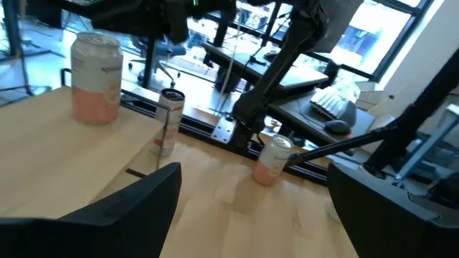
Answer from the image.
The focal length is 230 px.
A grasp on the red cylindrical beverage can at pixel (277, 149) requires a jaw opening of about 6.4 centimetres.
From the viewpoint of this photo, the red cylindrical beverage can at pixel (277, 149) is 54.4 centimetres away.
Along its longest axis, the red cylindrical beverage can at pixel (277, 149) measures 13.3 centimetres.
